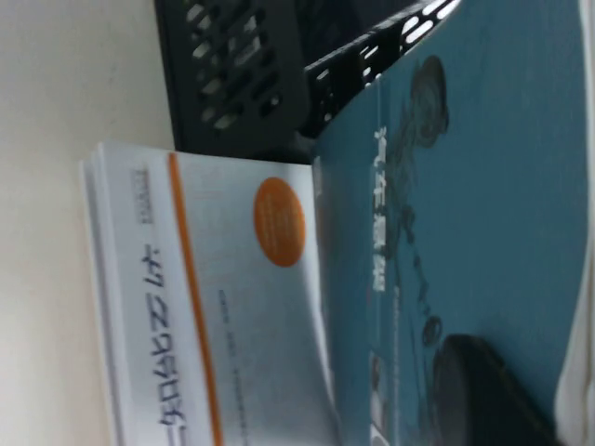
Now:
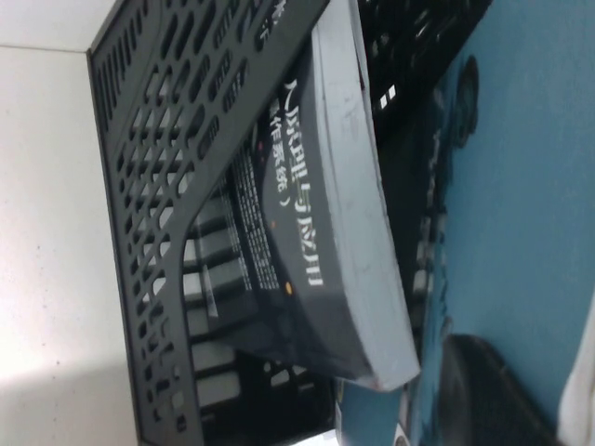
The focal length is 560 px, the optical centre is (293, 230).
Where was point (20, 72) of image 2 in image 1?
out of view
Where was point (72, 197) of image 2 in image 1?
out of view
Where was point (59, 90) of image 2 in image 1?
out of view
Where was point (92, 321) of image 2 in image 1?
[134, 53]
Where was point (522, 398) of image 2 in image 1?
on the gripper
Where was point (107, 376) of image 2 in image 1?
[150, 109]
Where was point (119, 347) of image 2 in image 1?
[158, 86]
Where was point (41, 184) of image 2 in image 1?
out of view
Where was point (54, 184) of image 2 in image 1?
out of view
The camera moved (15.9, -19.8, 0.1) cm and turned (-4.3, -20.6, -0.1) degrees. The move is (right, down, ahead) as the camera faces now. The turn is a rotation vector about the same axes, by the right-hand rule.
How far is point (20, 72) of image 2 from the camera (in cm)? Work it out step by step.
Match in image 1: out of view, so can't triangulate
Depth by eye ≈ 37.7 cm
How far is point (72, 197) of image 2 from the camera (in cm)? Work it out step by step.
Match in image 1: out of view, so can't triangulate
Depth by eye ≈ 37.6 cm
